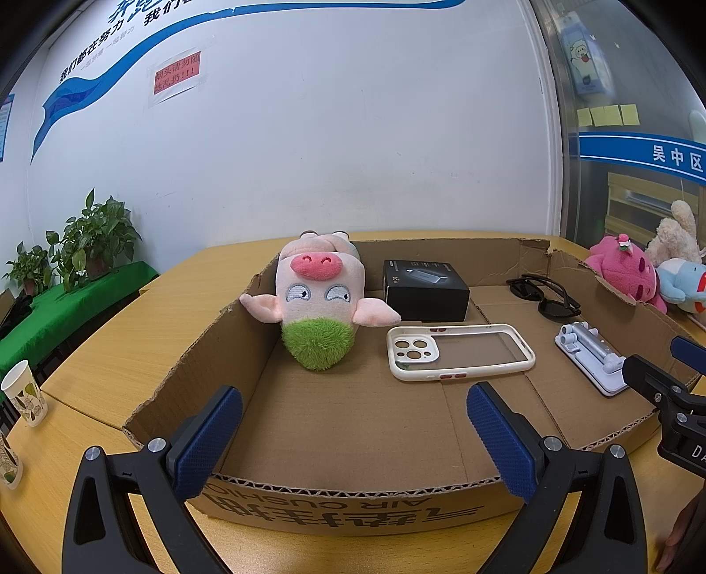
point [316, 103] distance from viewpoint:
68.1 cm
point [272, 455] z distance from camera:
16.5 cm
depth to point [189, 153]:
73.2 cm
